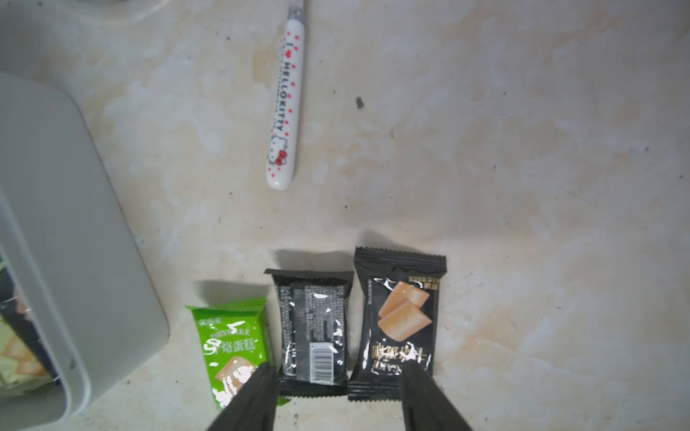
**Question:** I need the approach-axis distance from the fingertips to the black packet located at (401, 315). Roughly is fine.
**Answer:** Approx. 4 centimeters.

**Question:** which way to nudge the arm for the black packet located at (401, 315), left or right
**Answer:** Right.

